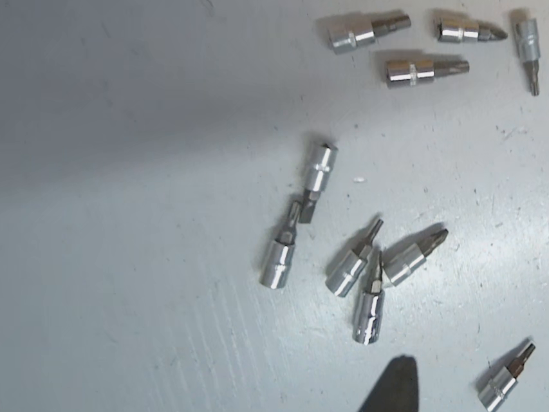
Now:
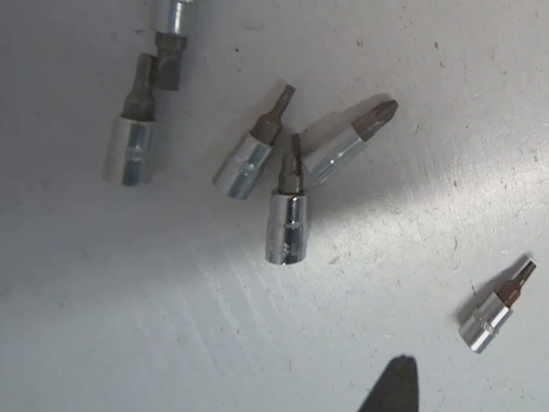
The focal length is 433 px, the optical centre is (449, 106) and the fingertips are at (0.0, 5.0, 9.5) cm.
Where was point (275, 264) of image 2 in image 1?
[359, 343]
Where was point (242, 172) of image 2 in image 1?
[344, 278]
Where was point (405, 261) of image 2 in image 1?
[443, 341]
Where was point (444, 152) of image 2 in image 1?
[475, 263]
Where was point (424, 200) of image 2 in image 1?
[459, 296]
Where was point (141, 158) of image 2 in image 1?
[284, 270]
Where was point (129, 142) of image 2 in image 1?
[279, 259]
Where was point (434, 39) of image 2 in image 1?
[473, 187]
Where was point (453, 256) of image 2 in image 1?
[476, 338]
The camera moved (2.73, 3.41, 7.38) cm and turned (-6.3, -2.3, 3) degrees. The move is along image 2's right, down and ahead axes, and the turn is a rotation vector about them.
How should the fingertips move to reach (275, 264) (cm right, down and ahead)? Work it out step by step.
Match in image 1: (359, 343)
Lens distortion: small
Without the rotation = (359, 343) rotated by (6.3, 2.3, -3) degrees = (392, 287)
Disparity in x = 392 - 275 = 117 px
Pixels from centre = 392 - 449 = -57 px
Depth = (focal length * move right - pixels from centre * move ahead) / disparity = (433 * 2.73 - (-57) * 7.38) / 117 = (1182.09 - (-420.66)) / 117 = 1602.75 / 117 = 13.7 cm
Right of the camera ≈ -5.5 cm
Down from the camera ≈ 4.7 cm
Offset = (right, down, depth) - fingertips = (-5.5, 4.7, 13.7) - (0.0, 5.0, 9.5) = (-5.5, -0.3, 4.2) cm
Between the fingers? no
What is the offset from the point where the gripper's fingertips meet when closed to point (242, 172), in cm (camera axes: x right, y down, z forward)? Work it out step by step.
Match in image 1: (344, 278)
Lens distortion: small
Without the rotation = (344, 278) rotated by (6.3, 2.3, -3) degrees = (373, 228)
Disparity in x = 373 - 242 = 131 px
Pixels from centre = 373 - 449 = -76 px
Depth = (focal length * move right - pixels from centre * move ahead) / disparity = (433 * 2.73 - (-76) * 7.38) / 131 = (1182.09 - (-560.88)) / 131 = 1742.97 / 131 = 13.3 cm
Right of the camera = (x - centre x) * depth / focal length = (242 - 449) * 13.3 / 433 = -6.4 cm
Down from the camera = (y - centre y) * depth / focal length = (172 - 106) * 13.3 / 433 = 2.0 cm
Offset = (right, down, depth) - fingertips = (-6.4, 2.0, 13.3) - (0.0, 5.0, 9.5) = (-6.4, -3.0, 3.8) cm
Between the fingers? no
